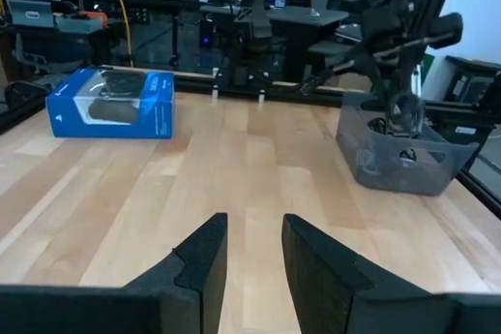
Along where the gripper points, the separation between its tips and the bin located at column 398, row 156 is 11.4 in.
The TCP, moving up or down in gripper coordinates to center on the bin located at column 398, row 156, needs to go 2.4 in down.
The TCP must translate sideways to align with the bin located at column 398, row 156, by 8.3 in right.
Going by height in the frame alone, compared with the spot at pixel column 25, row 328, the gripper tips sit higher.
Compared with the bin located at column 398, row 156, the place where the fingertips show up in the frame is lower.
